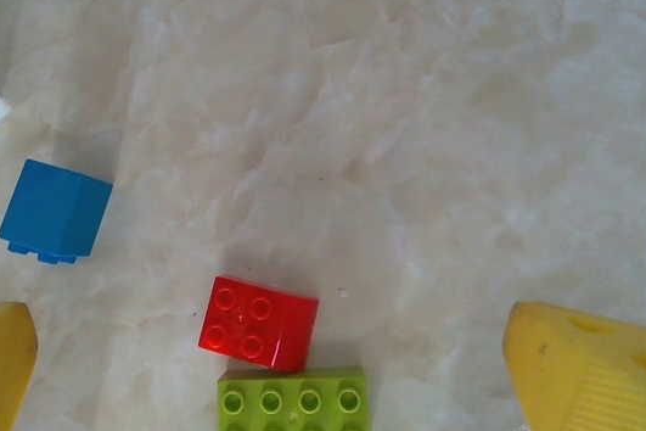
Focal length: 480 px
Q1. In the picture, would the blue block located at x=55, y=213 be moved right or left to get to the green lego located at x=312, y=402?
A1. right

Q2. Looking at this image, is the blue block located at x=55, y=213 too wide for a gripper whose fingers open to 21 millimetres? Return a boolean.
A2. True

Q3. Where the small red lego located at x=258, y=324 currently is, that's where the green lego located at x=312, y=402 should go; what's the move in the camera's left/right, up/down and forward/back directions? I need it in mm. Count left and down and forward as positive.
A3. (+22, -29, +9)

Q4. Robot gripper fingers open to 20 millimetres: is the small red lego located at x=258, y=324 too wide to fit between them? Return a boolean.
A4. True

